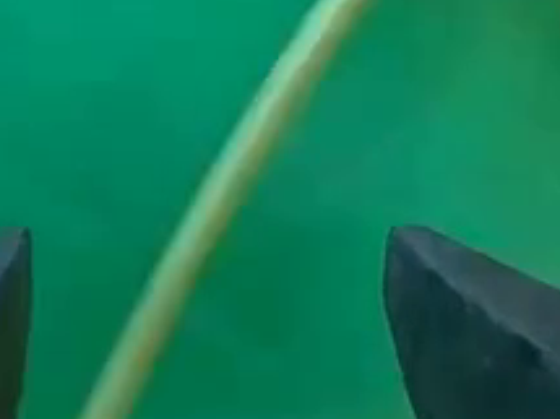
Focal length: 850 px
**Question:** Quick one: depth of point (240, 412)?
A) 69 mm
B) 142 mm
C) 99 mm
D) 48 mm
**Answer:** B)

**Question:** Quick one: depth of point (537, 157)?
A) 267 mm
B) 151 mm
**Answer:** B)

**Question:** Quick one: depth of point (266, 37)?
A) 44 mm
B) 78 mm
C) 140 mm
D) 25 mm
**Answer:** C)

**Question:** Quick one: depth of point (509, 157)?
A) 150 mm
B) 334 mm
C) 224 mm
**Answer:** A)

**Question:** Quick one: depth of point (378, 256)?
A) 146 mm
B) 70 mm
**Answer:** A)

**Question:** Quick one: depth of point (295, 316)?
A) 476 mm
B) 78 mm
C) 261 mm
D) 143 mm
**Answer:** D)

